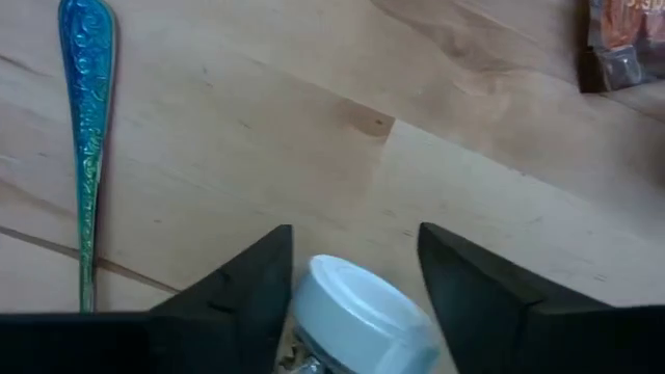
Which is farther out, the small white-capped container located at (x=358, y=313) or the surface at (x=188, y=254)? The surface at (x=188, y=254)
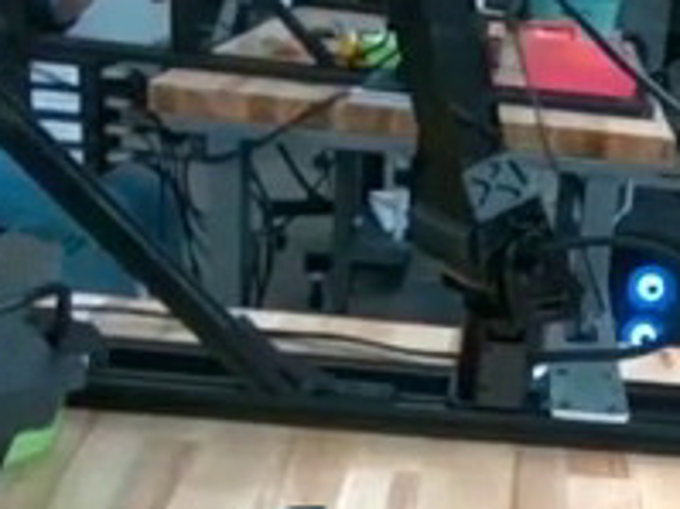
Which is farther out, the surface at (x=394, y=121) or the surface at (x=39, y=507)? The surface at (x=394, y=121)
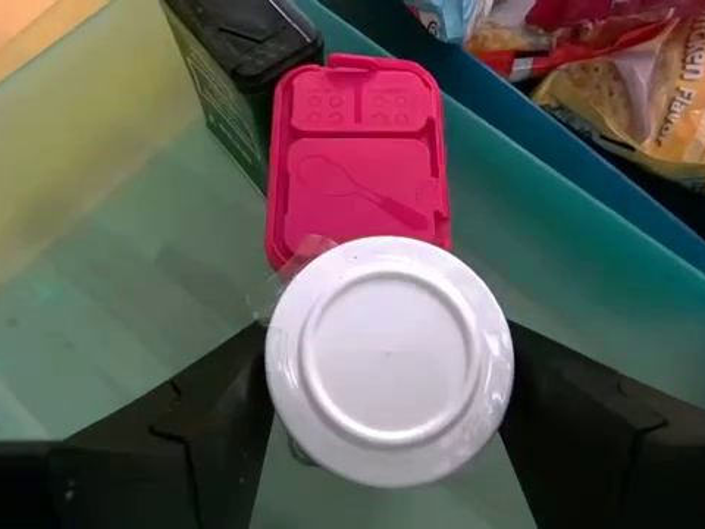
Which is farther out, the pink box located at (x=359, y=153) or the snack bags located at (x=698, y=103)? The snack bags
